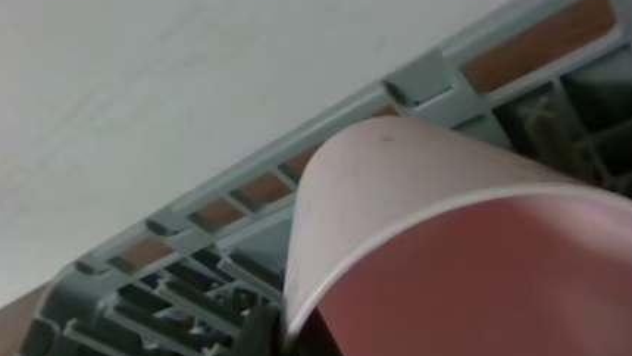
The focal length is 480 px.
(1) From the camera's point of view, is the spot at (268, 121) more than 0.75 meters away?
a) No b) Yes
Solution: a
(2) Estimate the distance between the camera and the spot at (620, 322).
a) 0.117 meters b) 0.078 meters
Solution: a
(3) How far into the scene is the spot at (594, 71), counting from the camera?
a) 0.161 meters b) 0.227 meters
Solution: b
